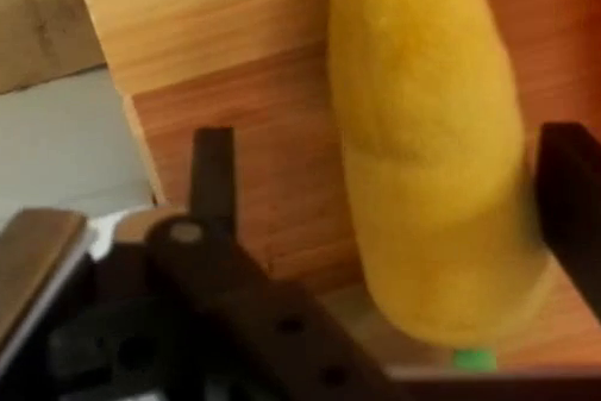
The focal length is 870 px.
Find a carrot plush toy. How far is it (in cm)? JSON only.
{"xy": [421, 69], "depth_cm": 14.8}
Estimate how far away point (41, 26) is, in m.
0.284
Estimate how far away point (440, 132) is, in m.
0.150
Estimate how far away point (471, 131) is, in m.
0.151
